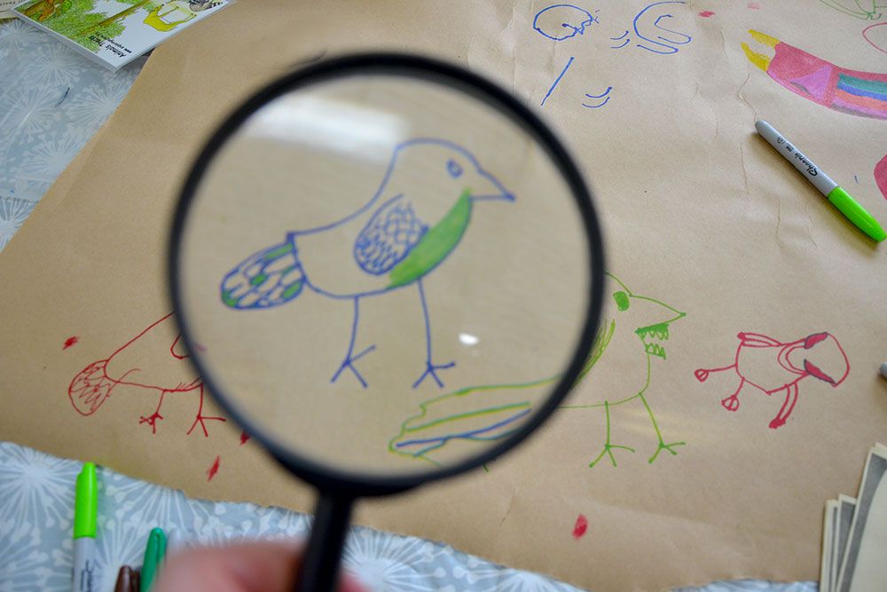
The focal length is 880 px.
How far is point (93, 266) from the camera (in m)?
0.662
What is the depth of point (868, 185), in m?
0.709
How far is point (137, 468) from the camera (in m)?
0.581
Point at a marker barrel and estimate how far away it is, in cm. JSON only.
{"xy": [796, 158], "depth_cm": 71.0}
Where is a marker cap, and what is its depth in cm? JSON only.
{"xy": [86, 502], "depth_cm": 56.1}
